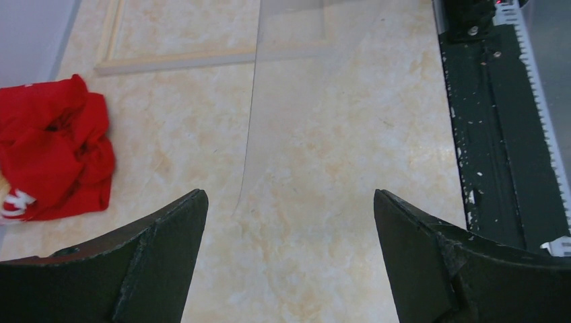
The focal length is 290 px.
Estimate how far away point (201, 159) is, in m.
0.463
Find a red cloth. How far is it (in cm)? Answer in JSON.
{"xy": [56, 149], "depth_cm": 41.7}
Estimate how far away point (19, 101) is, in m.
0.445
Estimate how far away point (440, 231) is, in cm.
9.1
